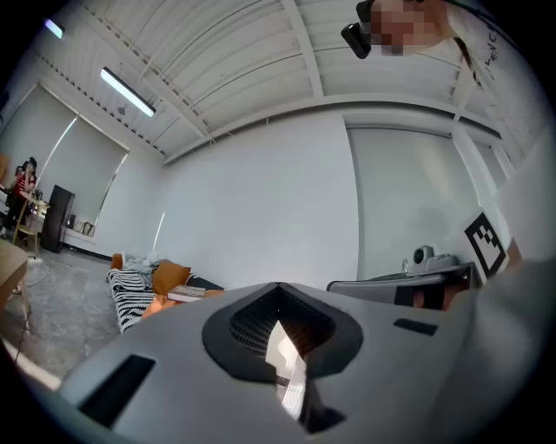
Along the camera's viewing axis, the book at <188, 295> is 48.3cm out.
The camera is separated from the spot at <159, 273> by 101.6cm.
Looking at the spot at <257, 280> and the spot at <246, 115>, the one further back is the spot at <246, 115>.
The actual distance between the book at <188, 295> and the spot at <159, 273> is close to 98.1cm.
